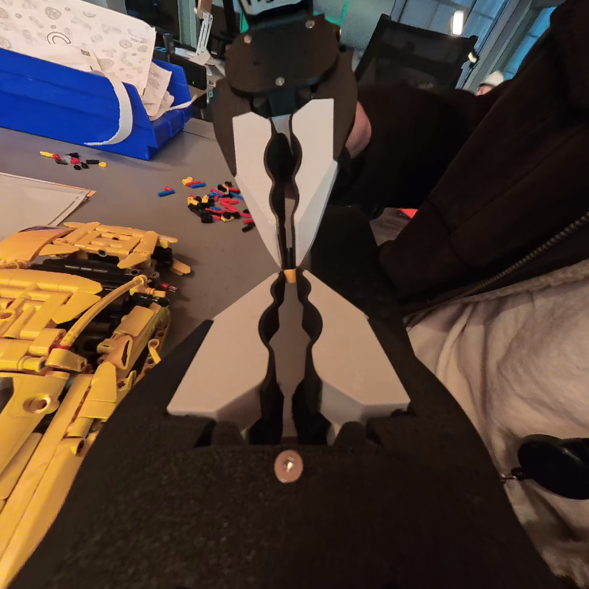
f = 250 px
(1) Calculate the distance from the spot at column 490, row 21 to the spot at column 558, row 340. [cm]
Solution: 741.1
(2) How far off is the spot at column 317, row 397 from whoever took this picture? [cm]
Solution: 7.2
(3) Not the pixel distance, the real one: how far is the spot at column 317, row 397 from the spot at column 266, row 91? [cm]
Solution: 17.7
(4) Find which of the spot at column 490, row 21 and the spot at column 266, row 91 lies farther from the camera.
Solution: spot at column 490, row 21
